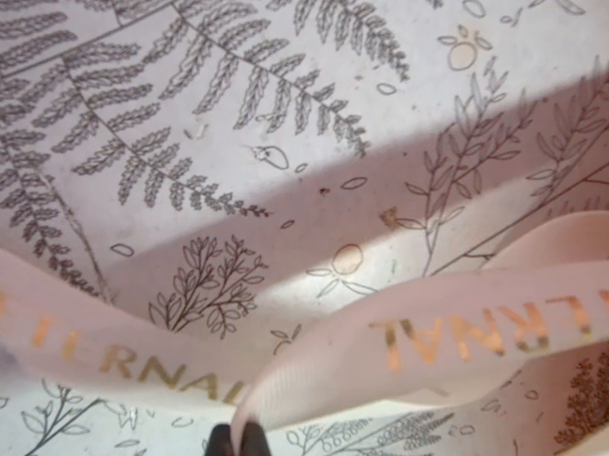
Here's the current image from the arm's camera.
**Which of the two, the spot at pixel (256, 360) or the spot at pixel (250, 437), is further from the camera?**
spot at pixel (256, 360)

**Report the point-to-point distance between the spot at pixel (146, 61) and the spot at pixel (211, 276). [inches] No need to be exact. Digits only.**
2

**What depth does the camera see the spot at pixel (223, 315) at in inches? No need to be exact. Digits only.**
5

